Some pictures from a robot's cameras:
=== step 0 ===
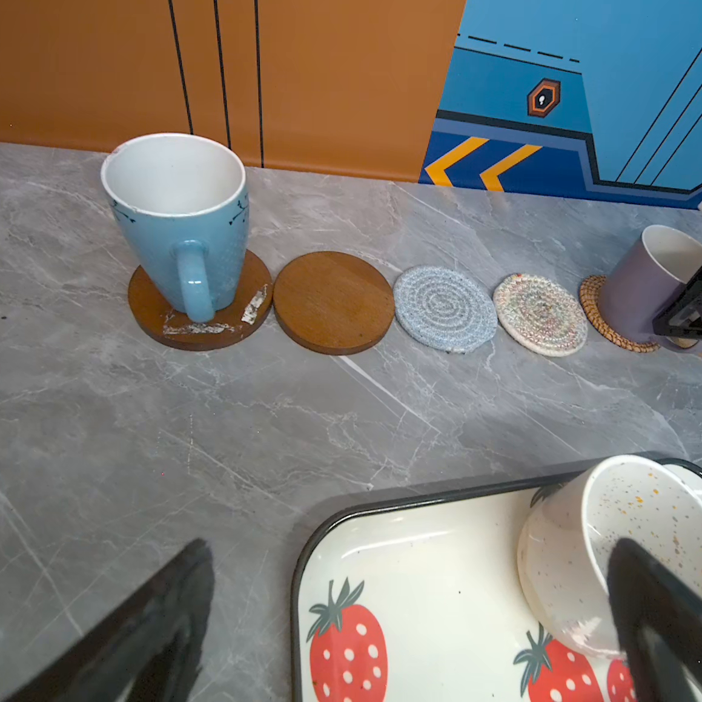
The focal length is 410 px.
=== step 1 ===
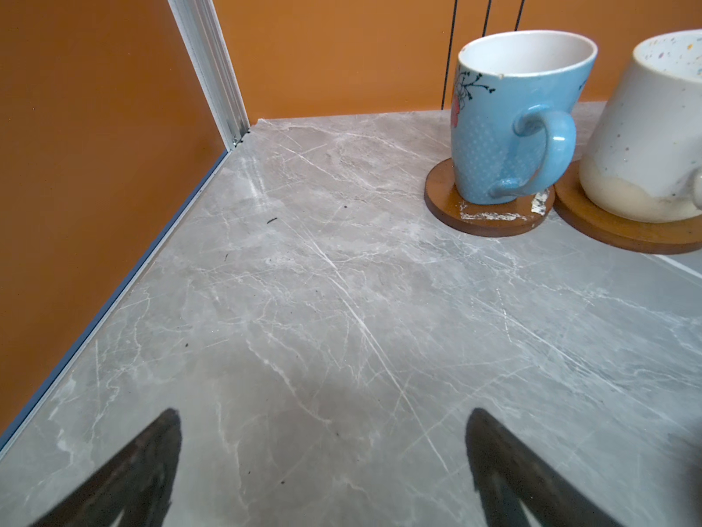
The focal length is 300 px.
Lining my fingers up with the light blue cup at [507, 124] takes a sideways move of 12.4 centimeters to the right.
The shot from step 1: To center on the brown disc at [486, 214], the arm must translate right.
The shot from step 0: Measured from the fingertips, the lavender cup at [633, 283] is 39.6 centimeters away.
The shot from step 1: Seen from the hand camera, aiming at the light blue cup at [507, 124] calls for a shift up.
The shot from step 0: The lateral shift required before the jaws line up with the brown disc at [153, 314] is 19.7 centimeters to the left.
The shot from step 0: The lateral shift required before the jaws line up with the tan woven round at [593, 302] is 21.3 centimeters to the right.
